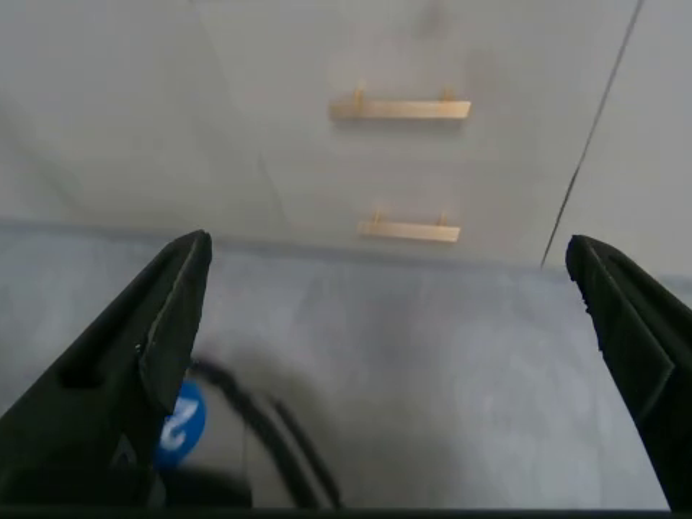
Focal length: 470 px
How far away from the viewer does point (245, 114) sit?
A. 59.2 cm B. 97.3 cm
A
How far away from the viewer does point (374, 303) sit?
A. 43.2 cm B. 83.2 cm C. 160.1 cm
B
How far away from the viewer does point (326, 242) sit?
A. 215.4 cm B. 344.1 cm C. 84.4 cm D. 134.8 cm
C
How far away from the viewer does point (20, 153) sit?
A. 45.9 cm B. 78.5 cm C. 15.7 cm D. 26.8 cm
B
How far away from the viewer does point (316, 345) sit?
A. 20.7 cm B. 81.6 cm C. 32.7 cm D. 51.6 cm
B
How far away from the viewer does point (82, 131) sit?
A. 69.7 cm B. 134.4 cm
A
